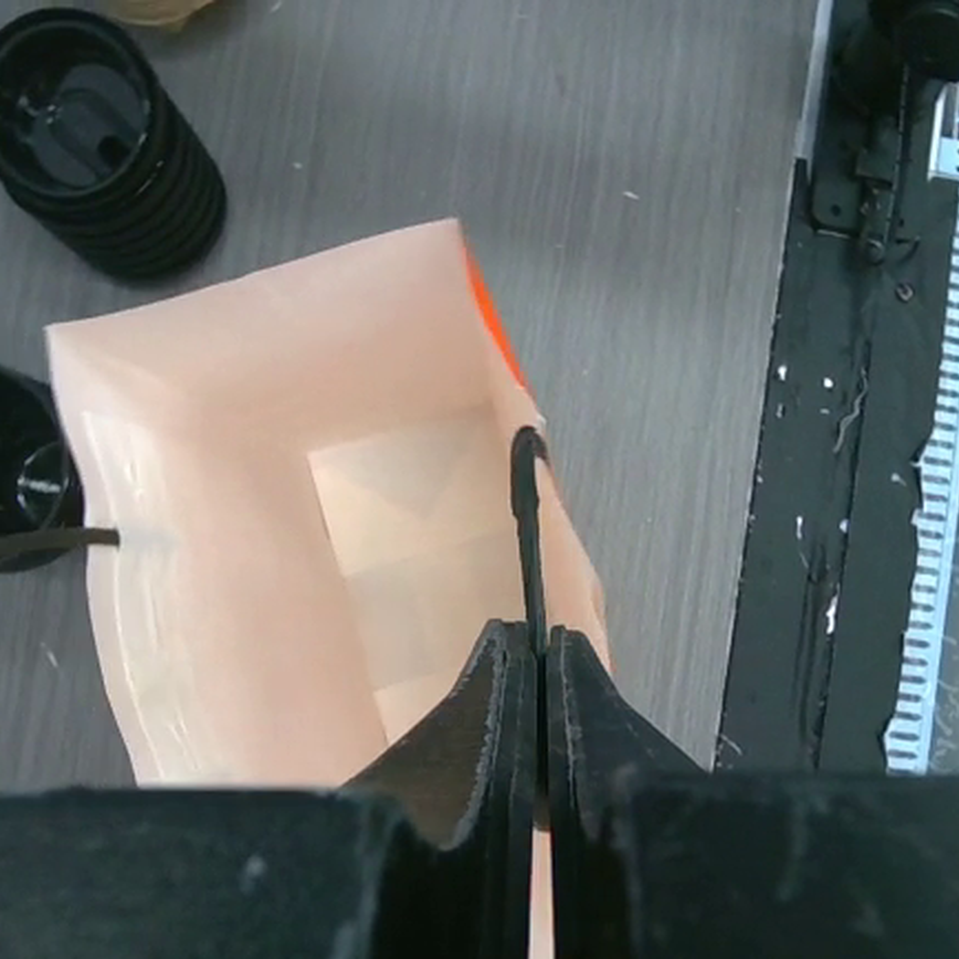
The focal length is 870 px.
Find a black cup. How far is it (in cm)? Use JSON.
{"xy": [80, 131], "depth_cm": 40.8}
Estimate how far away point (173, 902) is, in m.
0.031
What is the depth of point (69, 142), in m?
0.407
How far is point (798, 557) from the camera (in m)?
0.514
